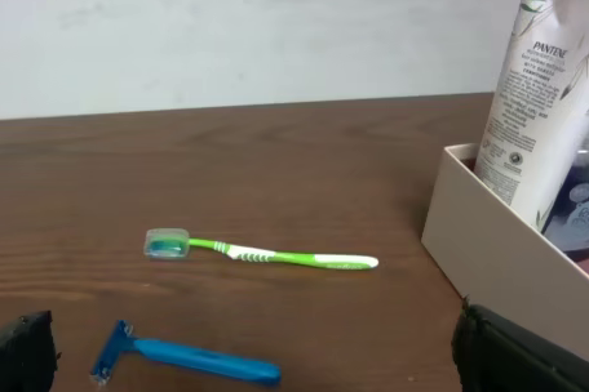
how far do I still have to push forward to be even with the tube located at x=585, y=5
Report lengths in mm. around 159 mm
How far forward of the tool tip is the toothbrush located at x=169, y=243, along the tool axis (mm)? around 219 mm
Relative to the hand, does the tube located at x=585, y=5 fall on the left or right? right
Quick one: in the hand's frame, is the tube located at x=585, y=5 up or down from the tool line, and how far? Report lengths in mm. up 60 mm
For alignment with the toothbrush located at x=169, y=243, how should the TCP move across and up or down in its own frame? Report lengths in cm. left 6.3 cm and down 12.7 cm
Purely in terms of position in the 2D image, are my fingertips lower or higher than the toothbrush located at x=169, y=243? lower
